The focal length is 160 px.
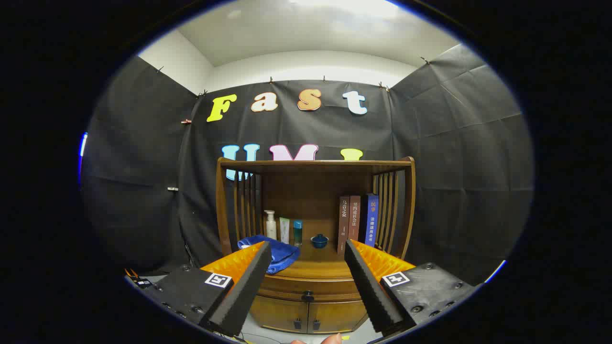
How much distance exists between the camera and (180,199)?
1010 mm

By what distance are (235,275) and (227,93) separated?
1.67 metres

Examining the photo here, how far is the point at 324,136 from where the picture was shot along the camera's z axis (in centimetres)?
109.1

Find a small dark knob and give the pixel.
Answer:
(307, 296)

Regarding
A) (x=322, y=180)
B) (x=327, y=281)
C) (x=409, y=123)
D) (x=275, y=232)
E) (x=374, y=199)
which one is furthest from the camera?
(x=409, y=123)

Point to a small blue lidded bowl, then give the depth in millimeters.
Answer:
[319,241], 585 millimeters

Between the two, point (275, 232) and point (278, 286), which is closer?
point (278, 286)

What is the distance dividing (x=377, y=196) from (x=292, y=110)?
0.99 meters

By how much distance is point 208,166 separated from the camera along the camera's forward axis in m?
1.08

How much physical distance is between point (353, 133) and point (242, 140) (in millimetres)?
852

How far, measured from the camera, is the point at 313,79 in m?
1.21

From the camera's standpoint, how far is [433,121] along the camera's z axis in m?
0.71

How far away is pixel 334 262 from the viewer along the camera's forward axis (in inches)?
18.75

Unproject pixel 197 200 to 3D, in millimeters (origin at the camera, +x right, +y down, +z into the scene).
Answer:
(-935, 212, 1054)

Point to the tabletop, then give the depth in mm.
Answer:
(316,269), 431 mm

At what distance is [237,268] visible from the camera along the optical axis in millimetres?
83

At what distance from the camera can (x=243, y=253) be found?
0.11m

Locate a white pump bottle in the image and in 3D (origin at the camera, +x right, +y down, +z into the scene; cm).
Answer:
(270, 225), at (-16.4, 22.8, 62.2)

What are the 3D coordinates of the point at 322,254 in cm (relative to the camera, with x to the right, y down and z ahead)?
(4.8, 34.1, 53.9)

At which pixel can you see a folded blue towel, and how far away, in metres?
(277, 255), 0.426 metres

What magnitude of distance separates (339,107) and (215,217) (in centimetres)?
143.2

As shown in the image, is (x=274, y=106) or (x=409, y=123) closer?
(x=409, y=123)
